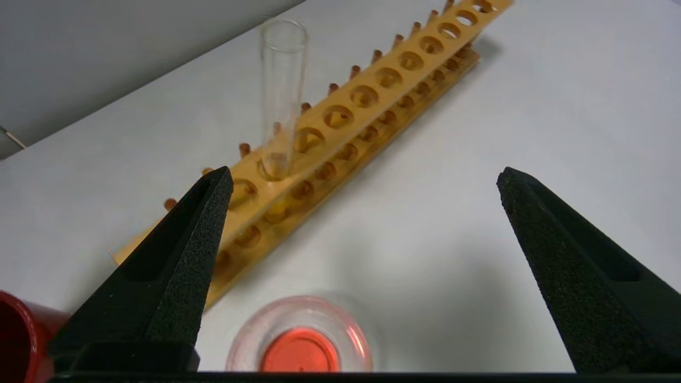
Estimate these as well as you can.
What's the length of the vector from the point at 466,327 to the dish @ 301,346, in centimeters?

13.1 cm

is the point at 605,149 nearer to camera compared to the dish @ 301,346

no

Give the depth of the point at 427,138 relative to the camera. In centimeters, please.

Somewhere near 36.1 cm.

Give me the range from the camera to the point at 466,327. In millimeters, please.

271 mm, roughly.

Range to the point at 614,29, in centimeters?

Estimated at 49.7 cm.

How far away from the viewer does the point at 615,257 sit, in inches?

Estimated at 3.1 in.

